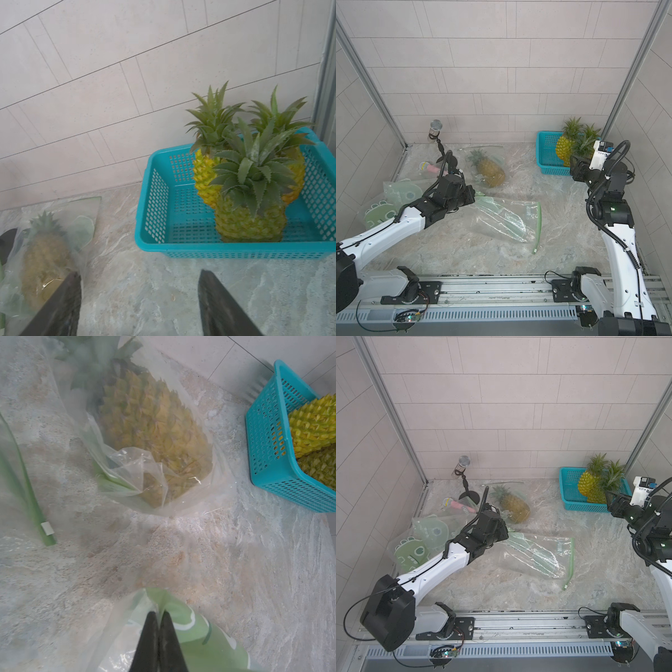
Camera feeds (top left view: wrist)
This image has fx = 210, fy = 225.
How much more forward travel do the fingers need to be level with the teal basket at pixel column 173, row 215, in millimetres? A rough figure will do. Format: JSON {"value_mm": 352}
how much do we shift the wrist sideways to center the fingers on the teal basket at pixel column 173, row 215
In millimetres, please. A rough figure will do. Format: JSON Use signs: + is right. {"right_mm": 81}
